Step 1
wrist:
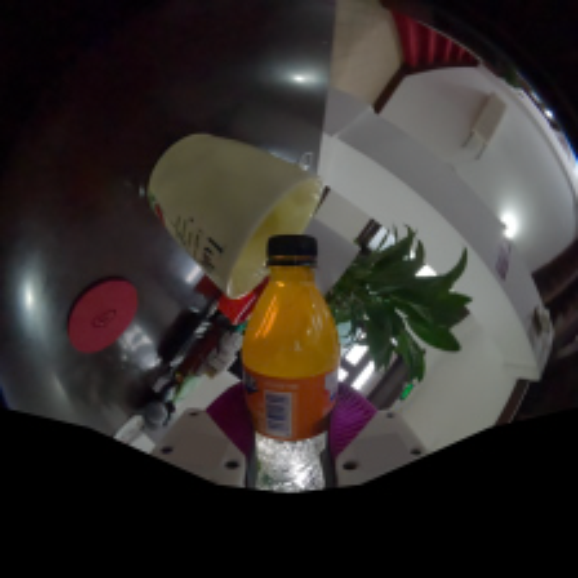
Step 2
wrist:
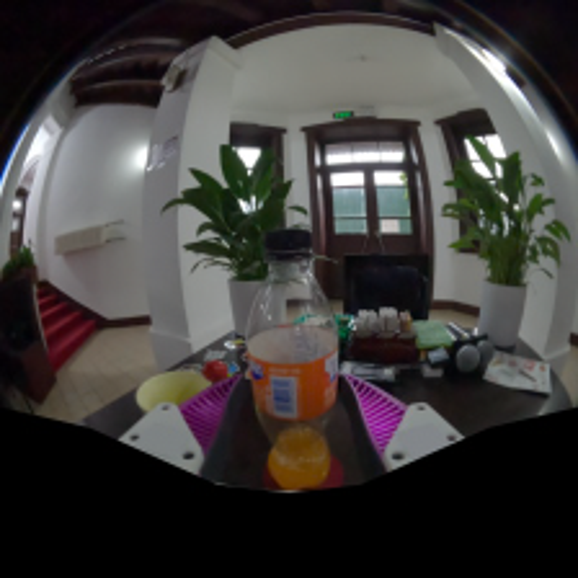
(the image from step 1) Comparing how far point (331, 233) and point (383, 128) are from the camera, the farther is point (383, 128).
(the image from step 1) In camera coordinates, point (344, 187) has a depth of 1268 mm.
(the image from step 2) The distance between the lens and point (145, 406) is 174 mm.
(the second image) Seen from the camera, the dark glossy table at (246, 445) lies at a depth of 230 mm.
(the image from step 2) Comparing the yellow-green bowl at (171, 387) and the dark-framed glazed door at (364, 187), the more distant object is the dark-framed glazed door.
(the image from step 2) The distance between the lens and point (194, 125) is 1060 mm.
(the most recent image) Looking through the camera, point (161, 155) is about 1091 mm away.
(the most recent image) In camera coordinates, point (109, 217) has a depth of 2180 mm.
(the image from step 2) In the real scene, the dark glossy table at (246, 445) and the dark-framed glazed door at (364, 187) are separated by 3632 mm, point to point.
